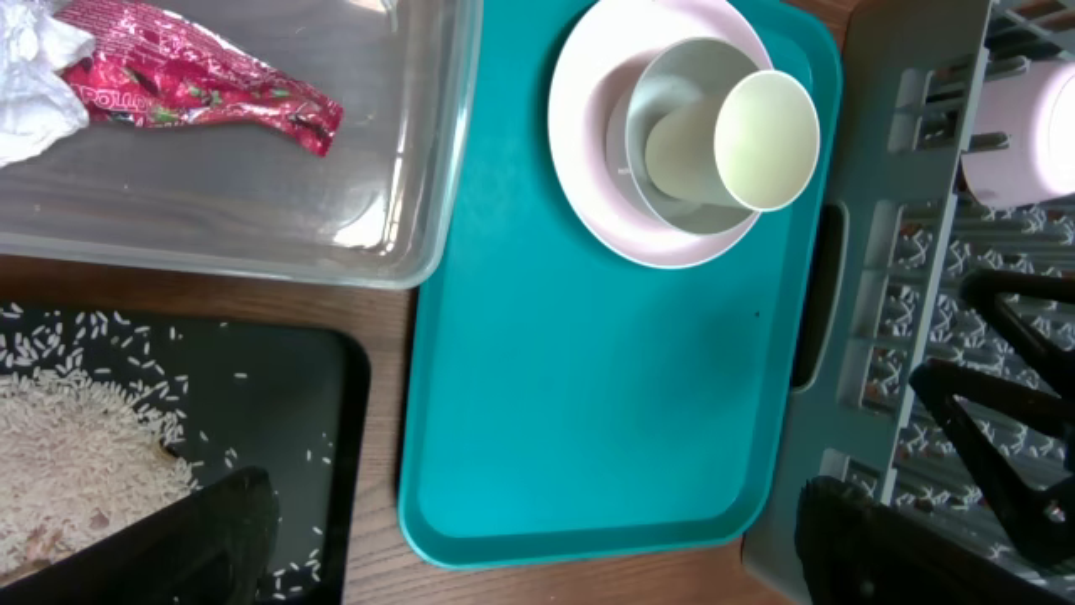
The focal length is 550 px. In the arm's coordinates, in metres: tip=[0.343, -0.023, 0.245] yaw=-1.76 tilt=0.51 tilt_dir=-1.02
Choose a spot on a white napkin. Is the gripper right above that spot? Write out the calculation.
White napkin: at (34, 93)
Going straight down, the gripper lands at: (376, 313)
Gap right in the picture ≈ -0.138 m
Gap up in the picture ≈ 0.103 m
Picture right, in the arm's axes = (cos(yaw), sin(yaw)) = (cos(-1.76), sin(-1.76)) = (-0.188, -0.982)
Picture up, in the arm's axes = (-sin(yaw), cos(yaw)) = (0.982, -0.188)
Move = gap right * picture right + gap up * picture up = -0.138 * (-0.188, -0.982) + 0.103 * (0.982, -0.188) = (0.127, 0.116) m
Target = tip + move = (0.343, -0.023) + (0.127, 0.116) = (0.470, 0.093) m
Distance to move = sqrt(0.127^2 + 0.116^2) = 0.172 m
Lined up (within 0.02 m)? 0.172 >= 0.02, so no
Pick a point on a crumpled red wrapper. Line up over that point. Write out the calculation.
Crumpled red wrapper: at (200, 93)
Going straight down, the gripper lands at: (376, 313)
Gap right in the picture ≈ -0.081 m
Gap up in the picture ≈ 0.112 m
Picture right, in the arm's axes = (cos(yaw), sin(yaw)) = (cos(-1.76), sin(-1.76)) = (-0.188, -0.982)
Picture up, in the arm's axes = (-sin(yaw), cos(yaw)) = (0.982, -0.188)
Move = gap right * picture right + gap up * picture up = -0.081 * (-0.188, -0.982) + 0.112 * (0.982, -0.188) = (0.125, 0.058) m
Target = tip + move = (0.343, -0.023) + (0.125, 0.058) = (0.468, 0.035) m
Distance to move = sqrt(0.125^2 + 0.058^2) = 0.138 m
Lined up before the move (within 0.02 m)? 0.138 >= 0.02, so no
